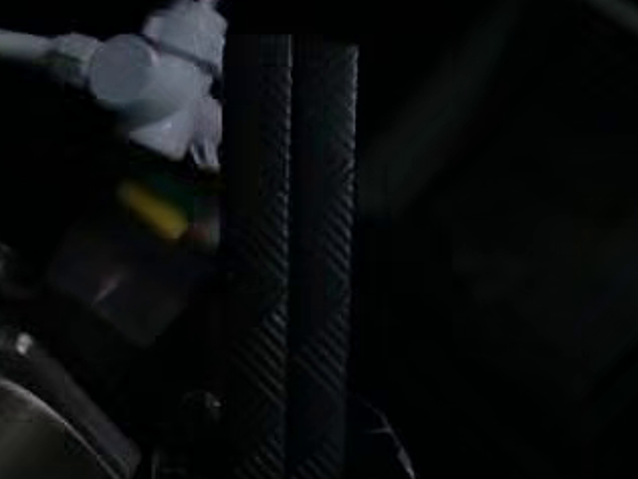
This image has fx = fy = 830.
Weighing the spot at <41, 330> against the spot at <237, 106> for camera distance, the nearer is the spot at <237, 106>.
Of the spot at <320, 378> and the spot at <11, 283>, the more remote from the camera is the spot at <11, 283>.
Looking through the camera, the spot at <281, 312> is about 8.4 cm away.
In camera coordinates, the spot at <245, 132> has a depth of 8.6 cm.
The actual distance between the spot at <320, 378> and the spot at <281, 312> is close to 0.8 cm.
